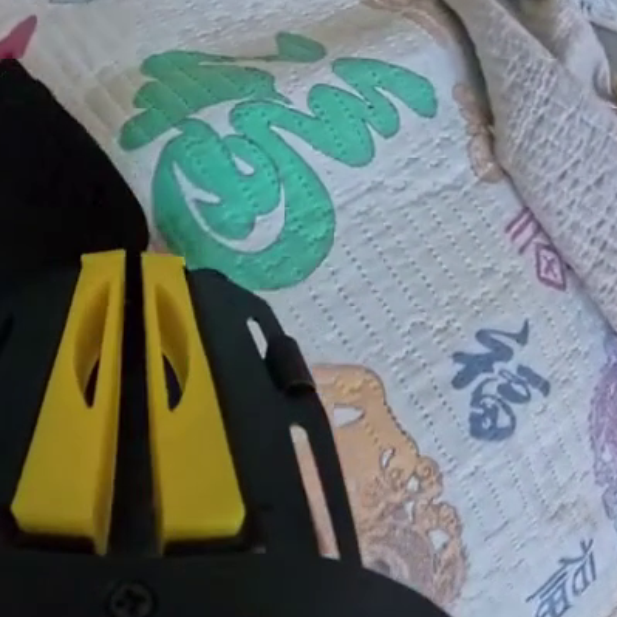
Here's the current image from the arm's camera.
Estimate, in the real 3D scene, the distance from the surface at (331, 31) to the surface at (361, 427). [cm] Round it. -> That's roughly 24 cm.
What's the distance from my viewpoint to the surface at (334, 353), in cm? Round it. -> That's 23 cm.
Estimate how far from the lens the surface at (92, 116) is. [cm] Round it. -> About 21 cm.
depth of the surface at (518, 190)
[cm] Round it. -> The depth is 27 cm.
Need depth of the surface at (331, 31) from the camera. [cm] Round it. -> About 25 cm from the camera.
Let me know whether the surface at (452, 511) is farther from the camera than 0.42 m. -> No
